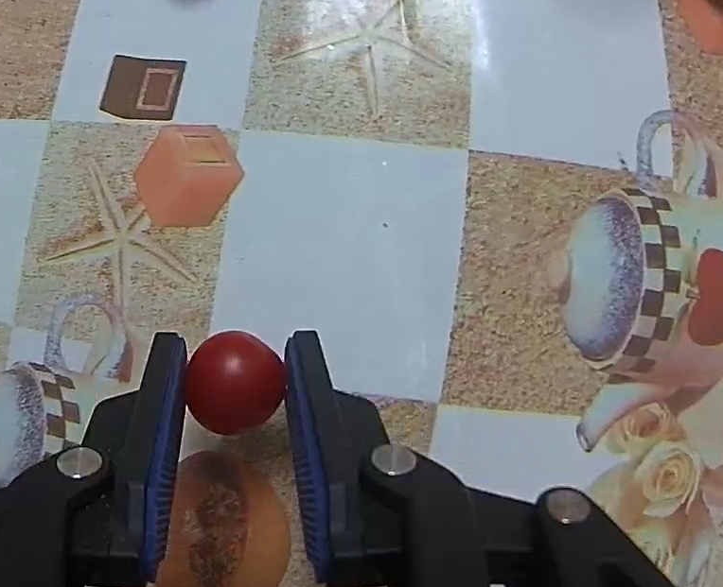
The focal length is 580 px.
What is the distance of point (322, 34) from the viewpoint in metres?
0.153

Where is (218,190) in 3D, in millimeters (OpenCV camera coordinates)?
(-39, -28, 152)

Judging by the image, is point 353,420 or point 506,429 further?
point 506,429

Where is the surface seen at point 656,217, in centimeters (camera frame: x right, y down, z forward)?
(8.3, -1.7, 14.7)

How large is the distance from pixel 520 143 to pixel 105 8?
0.439 feet

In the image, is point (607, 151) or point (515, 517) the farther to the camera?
point (607, 151)

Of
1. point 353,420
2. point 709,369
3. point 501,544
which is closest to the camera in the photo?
point 501,544

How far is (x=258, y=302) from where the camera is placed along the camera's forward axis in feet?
0.495

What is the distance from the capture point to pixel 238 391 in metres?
0.111

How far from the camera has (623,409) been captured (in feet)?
0.478

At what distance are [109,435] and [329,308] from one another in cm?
7.4

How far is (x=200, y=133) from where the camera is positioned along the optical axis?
6.02 inches

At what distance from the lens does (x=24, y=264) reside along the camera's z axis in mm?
154

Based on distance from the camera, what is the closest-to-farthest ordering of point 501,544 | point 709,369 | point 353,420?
point 501,544, point 353,420, point 709,369

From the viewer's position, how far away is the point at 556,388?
14.7 cm

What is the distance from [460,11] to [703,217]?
9.2 centimetres

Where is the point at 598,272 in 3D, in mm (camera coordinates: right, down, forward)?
(64, -4, 147)

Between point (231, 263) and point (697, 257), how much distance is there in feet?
0.430

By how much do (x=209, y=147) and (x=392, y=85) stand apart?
54 mm

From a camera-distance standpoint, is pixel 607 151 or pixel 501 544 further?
pixel 607 151

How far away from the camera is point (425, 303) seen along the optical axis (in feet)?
0.489

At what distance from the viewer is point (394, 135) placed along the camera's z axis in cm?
15.1

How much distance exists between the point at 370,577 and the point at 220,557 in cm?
9.3
